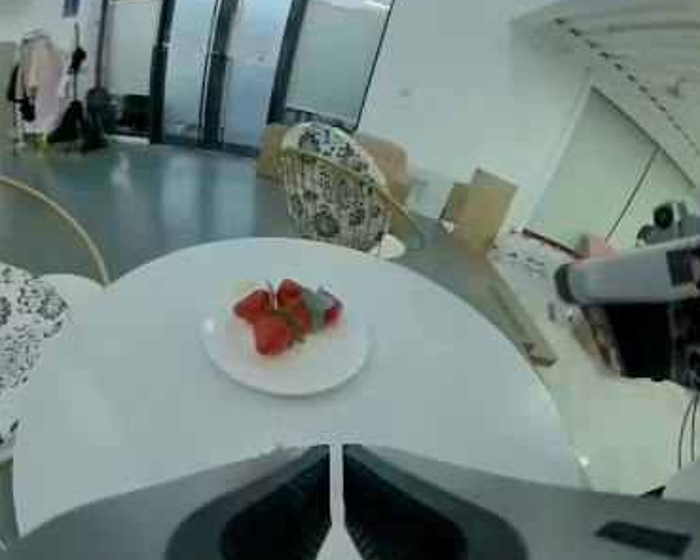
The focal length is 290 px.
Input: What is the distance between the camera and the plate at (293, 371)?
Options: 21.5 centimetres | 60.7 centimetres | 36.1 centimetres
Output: 21.5 centimetres
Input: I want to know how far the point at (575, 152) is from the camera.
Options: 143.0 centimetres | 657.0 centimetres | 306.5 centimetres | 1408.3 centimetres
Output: 306.5 centimetres
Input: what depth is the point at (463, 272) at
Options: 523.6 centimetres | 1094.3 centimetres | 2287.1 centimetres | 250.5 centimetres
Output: 250.5 centimetres
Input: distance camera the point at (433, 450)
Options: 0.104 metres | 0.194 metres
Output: 0.194 metres
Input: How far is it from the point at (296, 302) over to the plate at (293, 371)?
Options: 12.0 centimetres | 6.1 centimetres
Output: 6.1 centimetres
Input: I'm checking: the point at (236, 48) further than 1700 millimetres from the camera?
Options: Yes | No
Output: Yes
